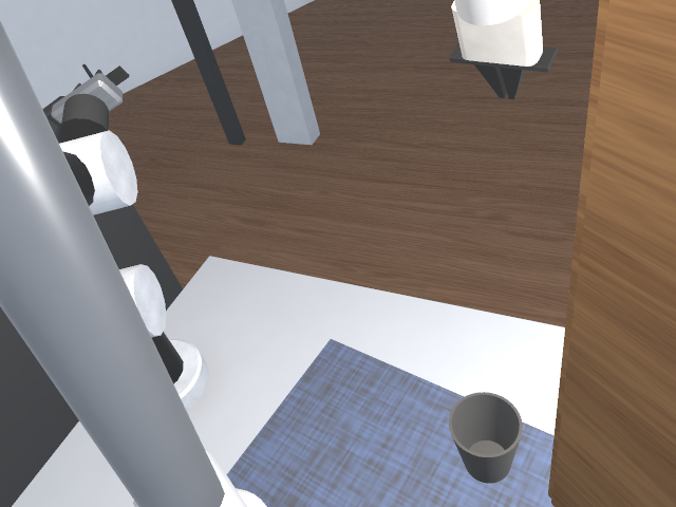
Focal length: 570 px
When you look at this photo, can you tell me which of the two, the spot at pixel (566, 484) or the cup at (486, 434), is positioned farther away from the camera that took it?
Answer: the cup at (486, 434)
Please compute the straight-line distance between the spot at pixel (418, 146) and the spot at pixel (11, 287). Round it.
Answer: roughly 2.4 m
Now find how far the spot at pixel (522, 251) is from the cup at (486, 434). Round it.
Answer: roughly 1.5 m
